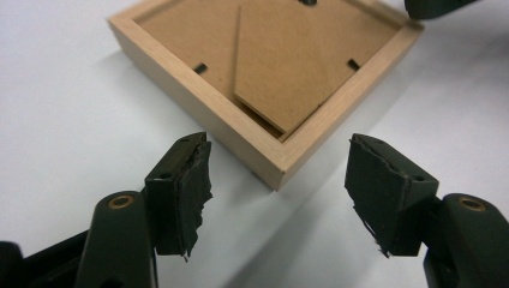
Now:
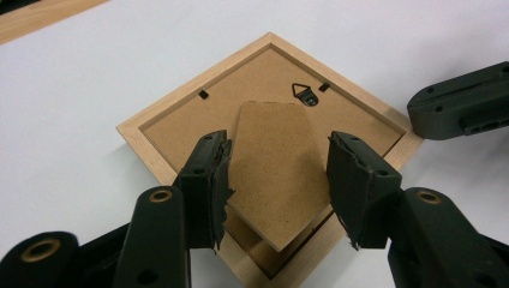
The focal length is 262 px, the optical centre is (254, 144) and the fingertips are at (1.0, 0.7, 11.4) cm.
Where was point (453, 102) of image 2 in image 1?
out of view
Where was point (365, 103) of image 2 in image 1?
[361, 3]
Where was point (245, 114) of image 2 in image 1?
[245, 13]
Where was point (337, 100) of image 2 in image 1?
[335, 1]
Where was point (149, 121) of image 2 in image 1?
[143, 15]
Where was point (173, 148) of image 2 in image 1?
[172, 39]
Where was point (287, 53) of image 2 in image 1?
out of view
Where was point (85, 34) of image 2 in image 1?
out of view
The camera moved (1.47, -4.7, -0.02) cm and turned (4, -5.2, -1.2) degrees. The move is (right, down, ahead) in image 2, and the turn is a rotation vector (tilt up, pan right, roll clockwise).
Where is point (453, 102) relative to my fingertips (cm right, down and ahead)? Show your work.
In image 1: out of view, so can't triangulate
Depth ~ 11.2 cm
Right of the camera = (x - centre x) * depth / focal length = (453 - 254) * 11.2 / 262 = 8.5 cm
Down from the camera = (y - centre y) * depth / focal length = (102 - 144) * 11.2 / 262 = -1.8 cm
From the fingertips = (right, down, depth) - fingertips = (8.5, -1.8, 11.2) - (1.0, 0.7, 11.4) = (7.5, -2.5, -0.2) cm
If I closed now, would that point be between the fingertips? no
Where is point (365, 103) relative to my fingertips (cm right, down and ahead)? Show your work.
In image 1: (361, 3)
Lens distortion: small
Without the rotation = (361, 3) rotated by (-4, 5.2, 1.2) degrees = (388, 23)
Shift in y = 23 - 103 = -80 px
Pixels from centre = 23 - 144 = -121 px
Depth = (focal length * move down - pixels from centre * move ahead) / shift = (262 * (-4.7) - (-121) * (-0.02)) / (-80) = (-1231.4 - 2.42) / (-80) = -1233.82 / (-80) = 15.4 cm
Right of the camera = (x - centre x) * depth / focal length = (365 - 254) * 15.4 / 262 = 6.5 cm
Down from the camera = (y - centre y) * depth / focal length = (103 - 144) * 15.4 / 262 = -2.4 cm
From the fingertips = (right, down, depth) - fingertips = (6.5, -2.4, 15.4) - (1.0, 0.7, 11.4) = (5.5, -3.1, 4.0) cm
If I closed now, would that point be between the fingertips? no
